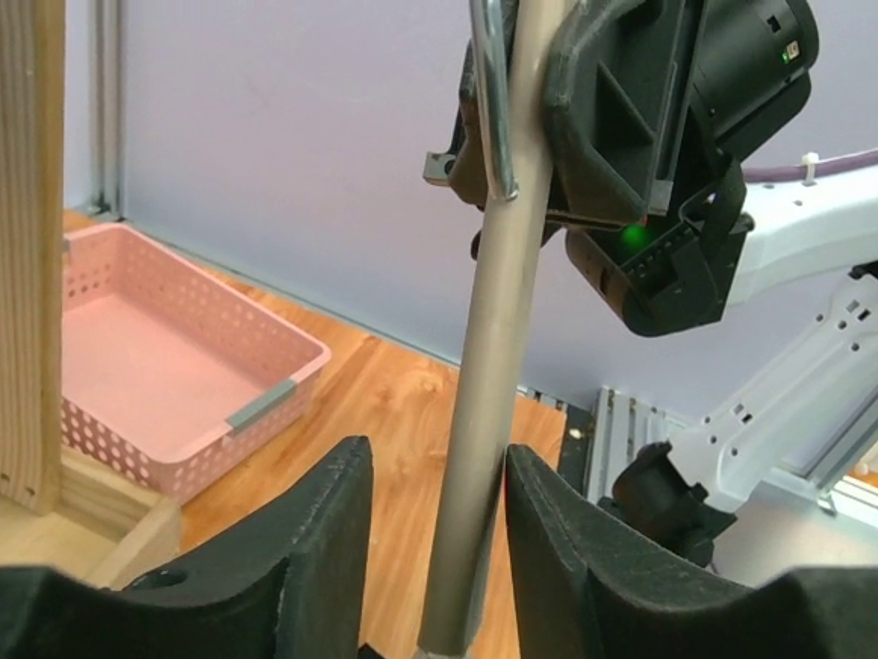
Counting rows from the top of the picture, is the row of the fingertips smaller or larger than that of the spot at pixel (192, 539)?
The row number is smaller for the fingertips.
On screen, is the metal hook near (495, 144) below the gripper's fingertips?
No.
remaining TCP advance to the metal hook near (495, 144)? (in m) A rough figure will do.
0.04 m.
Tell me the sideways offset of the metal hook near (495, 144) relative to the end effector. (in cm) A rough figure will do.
It's 1 cm right.
